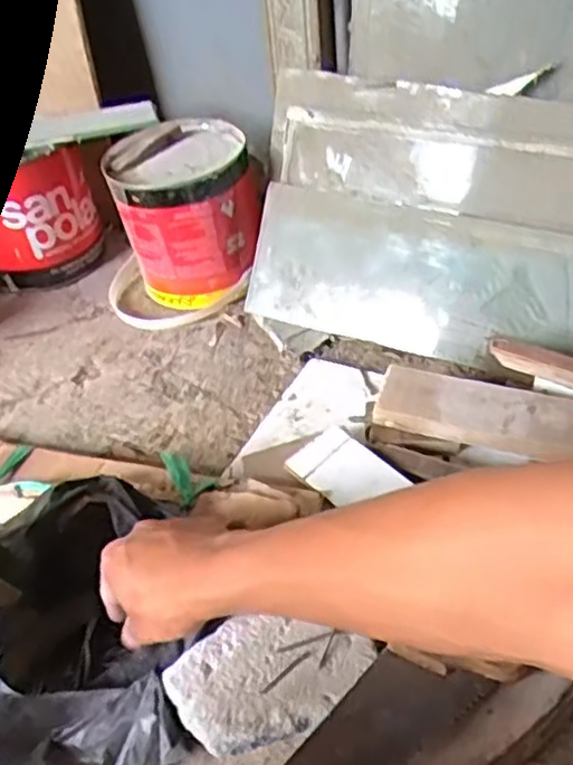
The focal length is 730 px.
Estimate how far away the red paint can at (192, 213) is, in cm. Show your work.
Edge pixels: (182, 118), (182, 310)
Real size ≈ 21.5 cm
Size in pixels = 310 − 118 = 192 px
Depth = focal length × real size / size in pixels = 730 × 21.5 / 192 = 81.7 cm
